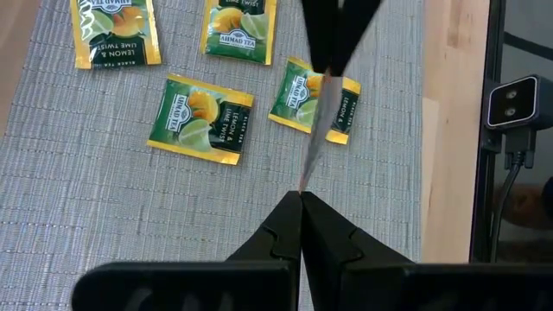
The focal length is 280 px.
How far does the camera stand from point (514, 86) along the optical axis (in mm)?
274

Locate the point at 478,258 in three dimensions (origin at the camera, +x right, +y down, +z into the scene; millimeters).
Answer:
(199, 101, 277)

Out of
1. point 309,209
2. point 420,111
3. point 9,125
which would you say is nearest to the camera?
point 309,209

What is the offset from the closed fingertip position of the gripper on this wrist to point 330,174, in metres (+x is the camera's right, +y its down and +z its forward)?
(0.038, -0.003, 0.150)

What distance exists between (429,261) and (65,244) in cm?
31.3

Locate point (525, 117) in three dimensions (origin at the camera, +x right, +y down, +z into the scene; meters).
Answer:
(0.231, -0.038, 0.259)

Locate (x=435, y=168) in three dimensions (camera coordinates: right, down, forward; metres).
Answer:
(0.159, 0.011, 0.283)

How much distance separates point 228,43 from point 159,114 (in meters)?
0.090

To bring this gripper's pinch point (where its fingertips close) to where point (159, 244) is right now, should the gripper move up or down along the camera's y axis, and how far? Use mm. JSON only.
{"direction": "down", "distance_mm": 50}

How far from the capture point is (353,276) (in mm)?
53

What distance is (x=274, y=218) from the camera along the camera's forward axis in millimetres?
79

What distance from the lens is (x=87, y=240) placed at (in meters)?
0.213

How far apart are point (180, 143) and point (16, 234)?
0.439ft

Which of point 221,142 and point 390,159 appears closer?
point 221,142

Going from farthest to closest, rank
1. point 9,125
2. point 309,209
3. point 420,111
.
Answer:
point 420,111 > point 9,125 > point 309,209

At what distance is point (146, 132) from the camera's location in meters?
0.234

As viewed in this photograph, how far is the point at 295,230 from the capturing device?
73mm

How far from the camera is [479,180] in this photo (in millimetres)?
291

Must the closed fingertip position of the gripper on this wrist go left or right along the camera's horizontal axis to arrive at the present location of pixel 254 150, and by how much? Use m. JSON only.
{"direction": "left", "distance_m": 0.032}

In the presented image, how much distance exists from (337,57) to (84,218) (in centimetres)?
22.8

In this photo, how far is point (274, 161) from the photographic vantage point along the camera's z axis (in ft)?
0.824

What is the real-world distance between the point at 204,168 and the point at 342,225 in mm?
182

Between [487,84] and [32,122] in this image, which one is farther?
[487,84]

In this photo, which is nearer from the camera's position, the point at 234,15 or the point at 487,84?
the point at 234,15

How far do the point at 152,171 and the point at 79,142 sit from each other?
0.200 ft

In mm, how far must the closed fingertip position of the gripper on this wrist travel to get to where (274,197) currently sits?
138

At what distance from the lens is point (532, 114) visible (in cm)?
25.4
